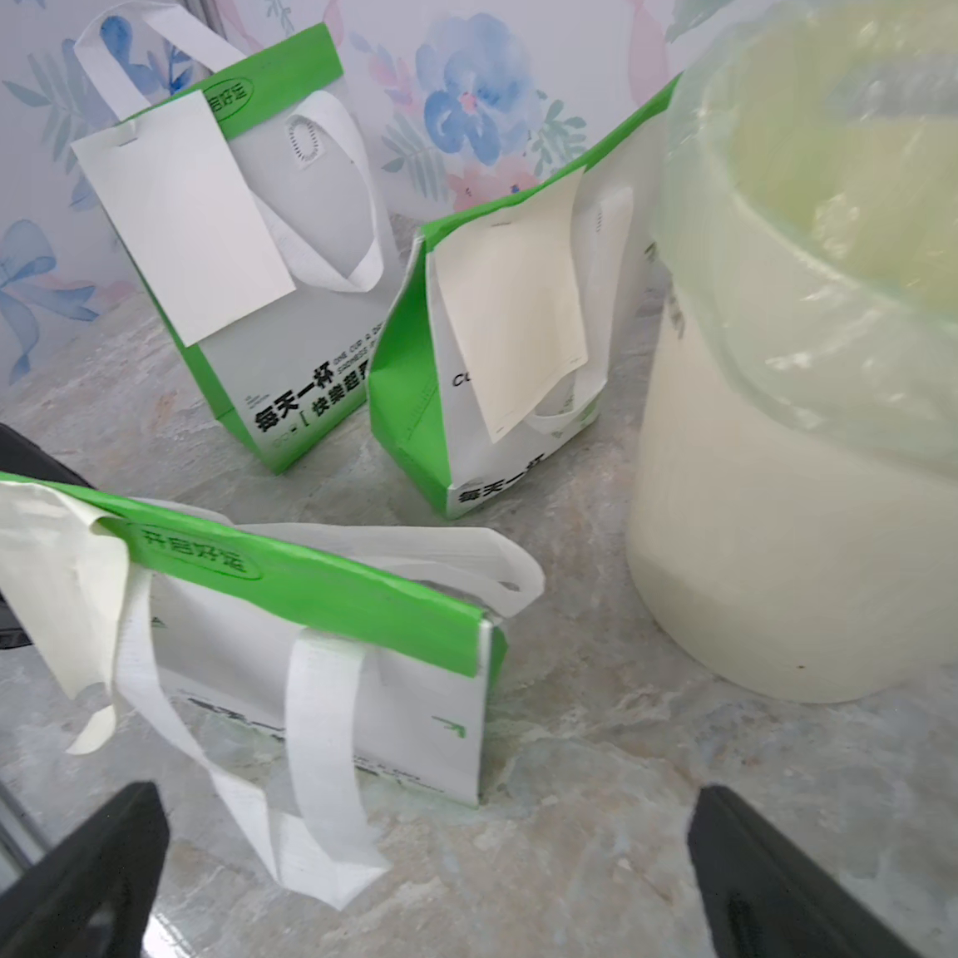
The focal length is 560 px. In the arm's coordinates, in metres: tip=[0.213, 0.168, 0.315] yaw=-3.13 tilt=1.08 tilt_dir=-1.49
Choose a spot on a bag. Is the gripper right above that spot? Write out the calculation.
Bag: at (244, 220)
Spot straight below the gripper: (503, 885)
Error right in the picture ≈ -0.154 m
Error up in the picture ≈ 0.356 m
Picture right, in the arm's axes = (cos(yaw), sin(yaw)) = (cos(-3.13), sin(-3.13)) = (-1.000, -0.012)
Picture up, in the arm's axes = (-sin(yaw), cos(yaw)) = (0.012, -1.000)
Move = error right × picture right + error up × picture up = -0.154 × (-1.000, -0.012) + 0.356 × (0.012, -1.000) = (0.158, -0.354) m
New position = tip + move = (0.213, 0.168) + (0.158, -0.354) = (0.371, -0.186) m
Distance to move = √(0.158² + (-0.354)²) = 0.388 m
Lined up (within 0.02 m)? 0.388 ≥ 0.02, so no
